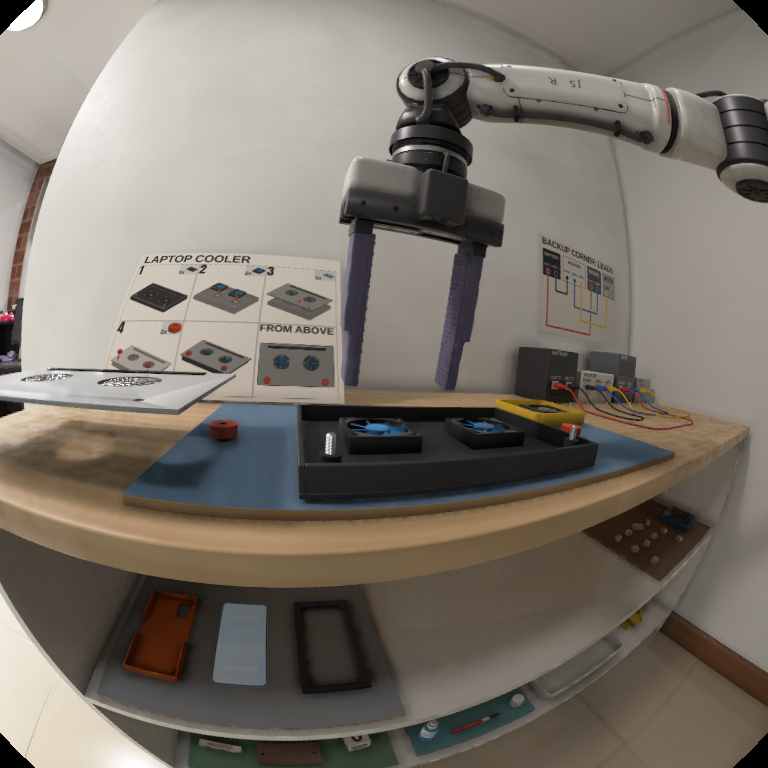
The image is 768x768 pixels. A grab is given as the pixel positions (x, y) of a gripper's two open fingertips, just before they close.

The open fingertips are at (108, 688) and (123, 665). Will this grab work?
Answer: No

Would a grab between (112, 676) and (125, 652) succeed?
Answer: No

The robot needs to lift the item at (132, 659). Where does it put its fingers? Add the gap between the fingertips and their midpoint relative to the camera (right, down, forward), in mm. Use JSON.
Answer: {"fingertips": [[127, 684], [140, 659]], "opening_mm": 50, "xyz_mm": [-325, 375, 183]}

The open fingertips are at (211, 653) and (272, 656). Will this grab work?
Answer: Yes

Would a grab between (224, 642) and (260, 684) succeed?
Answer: No

